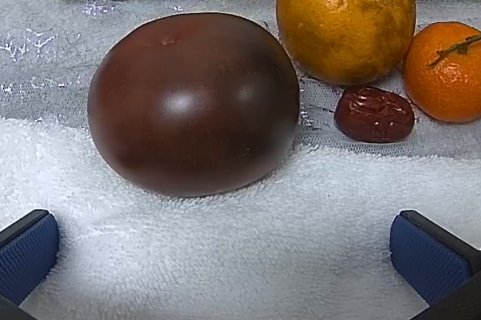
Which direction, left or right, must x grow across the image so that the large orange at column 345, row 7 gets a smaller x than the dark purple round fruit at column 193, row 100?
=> left
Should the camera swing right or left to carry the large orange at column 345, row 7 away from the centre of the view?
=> left
